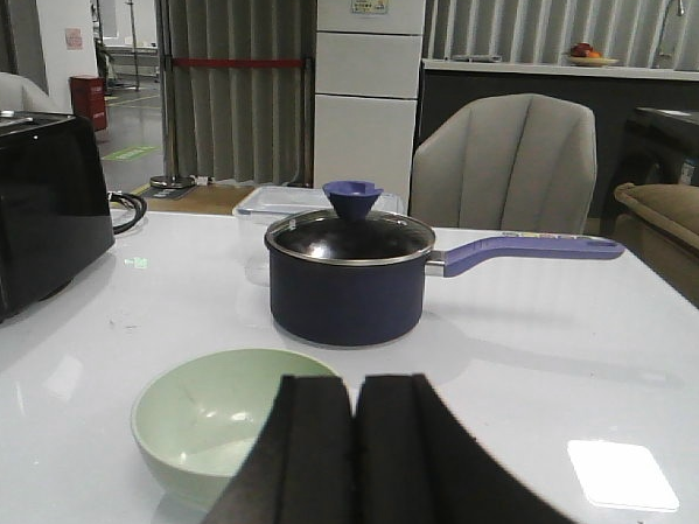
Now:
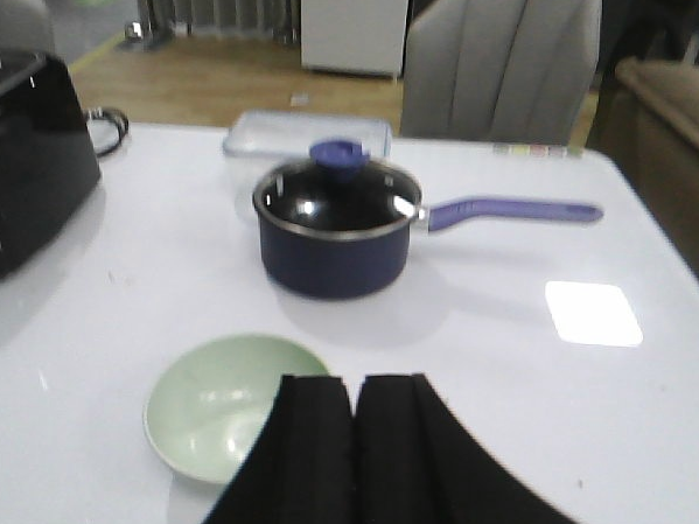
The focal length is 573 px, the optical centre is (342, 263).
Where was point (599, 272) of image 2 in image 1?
[627, 327]
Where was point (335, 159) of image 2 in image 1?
[348, 193]
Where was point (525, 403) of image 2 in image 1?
[564, 439]
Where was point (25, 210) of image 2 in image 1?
[32, 252]
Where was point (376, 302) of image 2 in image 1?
[391, 348]
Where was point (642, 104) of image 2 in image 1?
[645, 222]
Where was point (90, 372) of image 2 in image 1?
[77, 403]
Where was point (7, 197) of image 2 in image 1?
[16, 234]
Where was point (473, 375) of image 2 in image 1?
[501, 412]
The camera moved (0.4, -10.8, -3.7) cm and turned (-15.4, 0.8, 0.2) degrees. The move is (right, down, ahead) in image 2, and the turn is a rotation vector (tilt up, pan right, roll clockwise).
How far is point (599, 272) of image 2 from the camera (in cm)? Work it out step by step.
Match in image 1: (627, 327)
Lens distortion: small
Without the rotation = (627, 327) rotated by (15.4, -0.8, -0.2) degrees = (619, 171)
Shift in y = 171 − 272 = -101 px
Pixels from centre = 171 − 263 = -92 px
Depth = (focal length × move down − pixels from centre × move ahead) ÷ shift = (573 × (-10.8) − (-92) × (-3.7)) ÷ (-101) = (-6188.4 − 340.4) ÷ (-101) = -6528.8 ÷ (-101) = 64.6 cm
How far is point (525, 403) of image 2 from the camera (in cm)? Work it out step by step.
Match in image 1: (564, 439)
Lens distortion: small
Without the rotation = (564, 439) rotated by (15.4, -0.8, -0.2) degrees = (546, 279)
Shift in y = 279 − 403 = -124 px
Pixels from centre = 279 − 263 = 16 px
Depth = (focal length × move down − pixels from centre × move ahead) ÷ shift = (573 × (-10.8) − 16 × (-3.7)) ÷ (-124) = (-6188.4 − (-59.2)) ÷ (-124) = -6129.2 ÷ (-124) = 49.4 cm
